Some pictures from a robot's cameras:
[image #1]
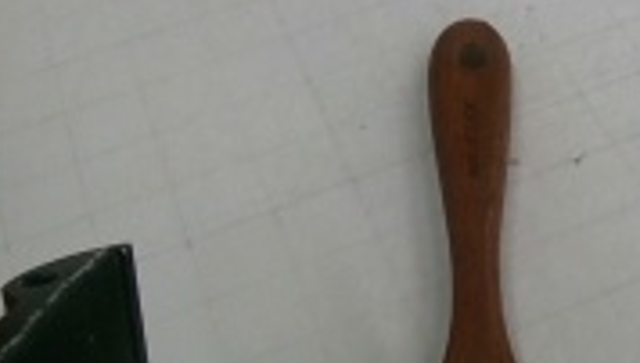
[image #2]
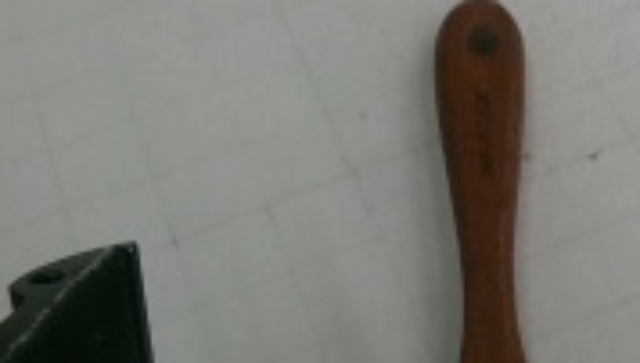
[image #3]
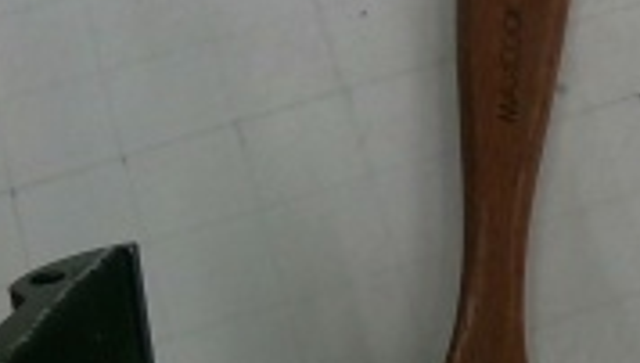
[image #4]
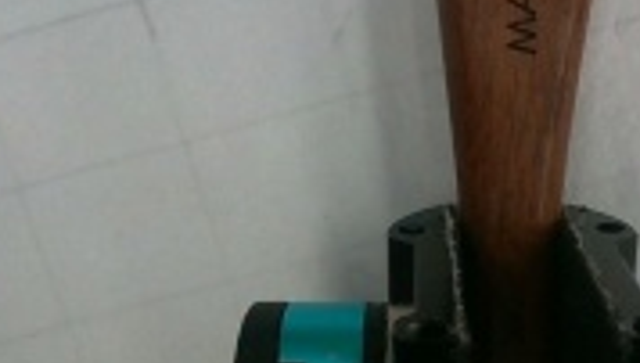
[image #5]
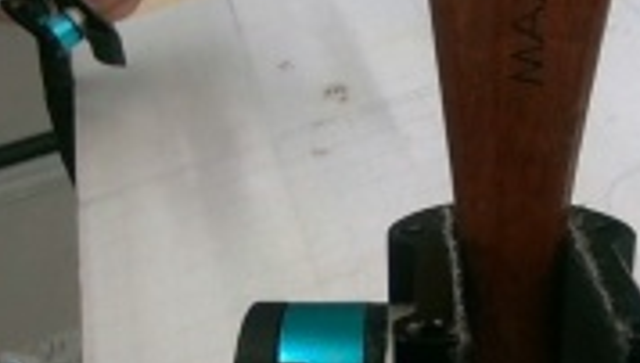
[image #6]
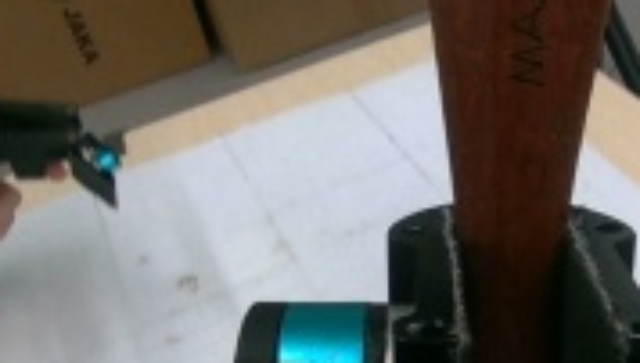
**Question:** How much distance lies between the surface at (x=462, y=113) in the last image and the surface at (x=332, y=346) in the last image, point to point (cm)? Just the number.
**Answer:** 3

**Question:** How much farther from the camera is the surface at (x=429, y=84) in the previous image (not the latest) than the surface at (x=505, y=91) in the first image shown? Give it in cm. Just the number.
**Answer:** 27

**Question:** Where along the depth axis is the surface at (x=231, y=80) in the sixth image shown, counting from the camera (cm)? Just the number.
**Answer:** 207

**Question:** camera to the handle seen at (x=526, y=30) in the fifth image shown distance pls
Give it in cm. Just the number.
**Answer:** 8

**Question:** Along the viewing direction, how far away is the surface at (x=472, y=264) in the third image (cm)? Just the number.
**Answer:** 14

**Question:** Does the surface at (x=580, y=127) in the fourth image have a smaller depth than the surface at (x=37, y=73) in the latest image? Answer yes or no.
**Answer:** yes

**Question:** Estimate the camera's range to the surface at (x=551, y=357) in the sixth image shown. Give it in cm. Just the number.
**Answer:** 10

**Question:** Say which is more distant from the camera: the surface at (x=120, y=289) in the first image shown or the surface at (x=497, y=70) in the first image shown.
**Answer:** surface at (x=497, y=70) in the first image shown

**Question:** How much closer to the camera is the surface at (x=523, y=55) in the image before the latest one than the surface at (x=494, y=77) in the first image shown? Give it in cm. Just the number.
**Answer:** 14

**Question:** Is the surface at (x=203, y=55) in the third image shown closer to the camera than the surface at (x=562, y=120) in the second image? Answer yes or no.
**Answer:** yes

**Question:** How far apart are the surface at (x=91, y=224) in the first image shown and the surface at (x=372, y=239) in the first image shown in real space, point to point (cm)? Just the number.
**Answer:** 8

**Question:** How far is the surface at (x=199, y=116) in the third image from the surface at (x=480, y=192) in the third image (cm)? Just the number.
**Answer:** 6

